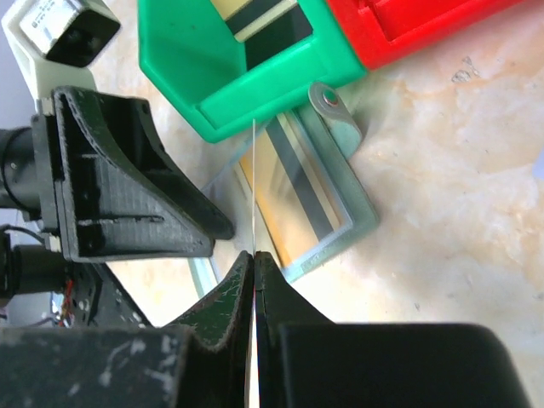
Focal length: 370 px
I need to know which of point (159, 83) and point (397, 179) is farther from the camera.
point (159, 83)
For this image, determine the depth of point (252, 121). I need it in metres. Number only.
0.226
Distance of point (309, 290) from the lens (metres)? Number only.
0.223
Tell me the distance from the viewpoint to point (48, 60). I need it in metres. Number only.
0.221
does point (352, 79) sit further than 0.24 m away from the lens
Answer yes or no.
No
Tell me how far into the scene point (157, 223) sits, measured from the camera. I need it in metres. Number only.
0.218
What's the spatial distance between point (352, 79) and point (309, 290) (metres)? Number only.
0.122
